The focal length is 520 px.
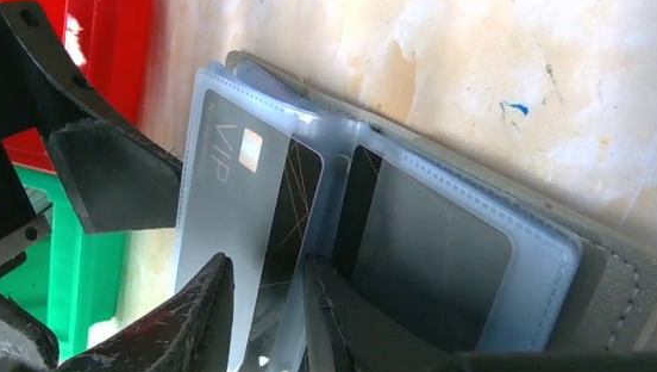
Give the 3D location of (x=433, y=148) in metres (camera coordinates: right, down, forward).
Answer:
(0.024, -0.009, 0.122)

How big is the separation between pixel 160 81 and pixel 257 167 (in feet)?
0.475

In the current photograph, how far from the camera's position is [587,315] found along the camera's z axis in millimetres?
89

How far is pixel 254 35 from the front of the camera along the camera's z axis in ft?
0.614

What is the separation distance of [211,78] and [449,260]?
94mm

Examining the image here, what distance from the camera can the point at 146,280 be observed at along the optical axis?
0.284 m

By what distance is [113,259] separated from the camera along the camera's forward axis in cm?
31.1

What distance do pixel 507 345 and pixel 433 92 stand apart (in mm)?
58

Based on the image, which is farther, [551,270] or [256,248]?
[256,248]

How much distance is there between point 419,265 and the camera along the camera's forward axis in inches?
4.51

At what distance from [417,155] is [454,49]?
25 mm

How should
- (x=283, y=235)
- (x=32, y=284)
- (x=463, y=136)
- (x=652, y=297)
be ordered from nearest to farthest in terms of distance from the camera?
(x=652, y=297) → (x=463, y=136) → (x=283, y=235) → (x=32, y=284)

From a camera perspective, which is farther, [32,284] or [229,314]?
[32,284]

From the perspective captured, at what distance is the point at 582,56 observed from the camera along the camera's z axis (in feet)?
0.316

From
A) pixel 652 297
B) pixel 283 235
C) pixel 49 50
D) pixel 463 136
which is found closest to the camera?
pixel 652 297

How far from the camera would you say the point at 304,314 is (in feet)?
0.483

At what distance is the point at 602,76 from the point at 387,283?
0.201ft

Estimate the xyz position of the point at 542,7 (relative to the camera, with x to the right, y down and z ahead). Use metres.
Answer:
(0.041, -0.034, 0.102)

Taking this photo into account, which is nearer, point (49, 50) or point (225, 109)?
point (225, 109)

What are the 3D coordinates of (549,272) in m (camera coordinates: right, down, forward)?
(0.037, 0.014, 0.089)

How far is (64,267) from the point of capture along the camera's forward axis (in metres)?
0.285

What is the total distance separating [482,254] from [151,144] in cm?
13.3

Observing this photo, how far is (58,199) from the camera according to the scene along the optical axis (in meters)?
0.271
